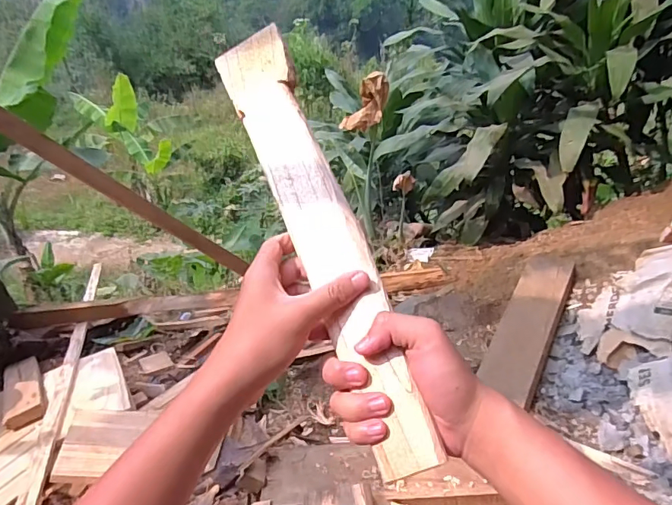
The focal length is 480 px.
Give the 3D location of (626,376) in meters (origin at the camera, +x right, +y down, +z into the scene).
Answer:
(0.597, 0.256, 0.986)

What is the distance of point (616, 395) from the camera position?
991 millimetres

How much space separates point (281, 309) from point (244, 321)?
2.8 centimetres

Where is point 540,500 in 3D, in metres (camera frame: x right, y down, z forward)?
(0.131, 0.158, 0.306)

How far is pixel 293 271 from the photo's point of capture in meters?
0.415

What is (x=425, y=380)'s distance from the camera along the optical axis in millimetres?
335

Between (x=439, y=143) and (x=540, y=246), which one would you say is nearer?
(x=540, y=246)

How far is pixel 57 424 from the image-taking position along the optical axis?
3.404 ft

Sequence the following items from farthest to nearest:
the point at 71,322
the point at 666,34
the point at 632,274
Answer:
the point at 666,34, the point at 71,322, the point at 632,274

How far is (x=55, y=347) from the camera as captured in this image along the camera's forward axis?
4.450 ft

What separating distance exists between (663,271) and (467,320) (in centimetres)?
45.6

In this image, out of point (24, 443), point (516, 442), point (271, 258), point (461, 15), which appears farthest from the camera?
point (461, 15)

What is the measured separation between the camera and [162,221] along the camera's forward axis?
46.98 inches

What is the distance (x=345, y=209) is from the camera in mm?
399

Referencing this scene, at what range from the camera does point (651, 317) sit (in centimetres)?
101.8

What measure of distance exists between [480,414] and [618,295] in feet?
3.190

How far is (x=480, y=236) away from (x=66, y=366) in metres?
1.570

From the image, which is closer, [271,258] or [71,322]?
[271,258]

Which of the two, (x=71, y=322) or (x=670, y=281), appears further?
(x=71, y=322)

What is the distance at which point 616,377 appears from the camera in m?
1.022

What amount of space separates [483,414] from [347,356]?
106 millimetres

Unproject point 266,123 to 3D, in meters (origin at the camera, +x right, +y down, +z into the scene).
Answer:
(-0.064, -0.119, 0.443)

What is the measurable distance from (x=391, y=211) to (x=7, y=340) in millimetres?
1825
